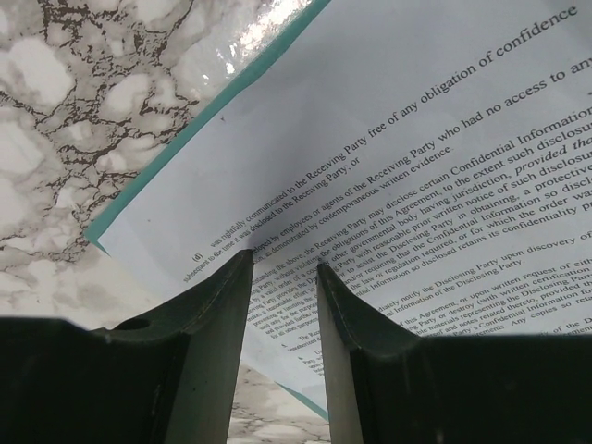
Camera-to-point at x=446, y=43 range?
Along the camera's viewing axis, the point at x=446, y=43 is 9.5 cm out.
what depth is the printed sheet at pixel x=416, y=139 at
The depth of the printed sheet at pixel x=416, y=139 is 11.1 cm.
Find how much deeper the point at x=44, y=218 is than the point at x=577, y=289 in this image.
The depth gap between the point at x=577, y=289 and the farther point at x=44, y=218 is 3.8 cm.
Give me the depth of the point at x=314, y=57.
Relative to the camera, the point at x=314, y=57 sits at a depth of 10.4 cm.
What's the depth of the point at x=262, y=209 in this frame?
In camera coordinates, the point at x=262, y=209 has a depth of 14.0 cm.
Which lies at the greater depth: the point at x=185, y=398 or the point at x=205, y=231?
Of the point at x=185, y=398 and the point at x=205, y=231, the one with the larger depth is the point at x=205, y=231.
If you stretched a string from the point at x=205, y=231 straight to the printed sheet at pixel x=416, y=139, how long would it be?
A string stretched from the point at x=205, y=231 to the printed sheet at pixel x=416, y=139 would measure 9.2 cm.
